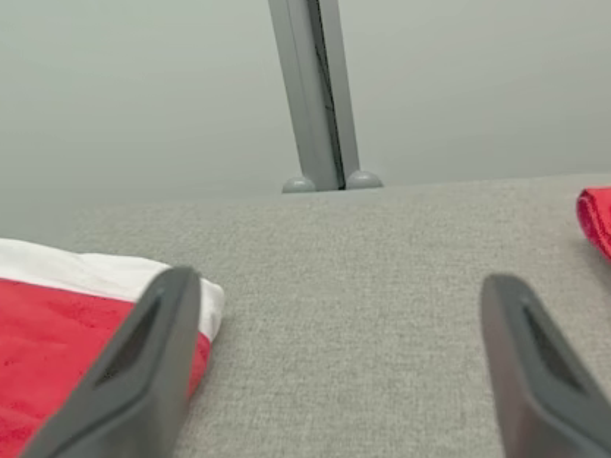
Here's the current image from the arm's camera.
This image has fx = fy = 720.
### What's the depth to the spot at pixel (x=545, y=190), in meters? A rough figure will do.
about 0.43 m

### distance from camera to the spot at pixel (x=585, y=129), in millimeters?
about 701 mm

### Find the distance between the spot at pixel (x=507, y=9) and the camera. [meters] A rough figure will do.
about 0.66 m

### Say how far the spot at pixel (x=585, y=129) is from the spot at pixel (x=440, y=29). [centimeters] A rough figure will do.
about 18 cm

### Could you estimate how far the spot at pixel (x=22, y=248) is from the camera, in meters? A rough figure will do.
about 0.31 m

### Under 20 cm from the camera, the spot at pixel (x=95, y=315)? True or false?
false

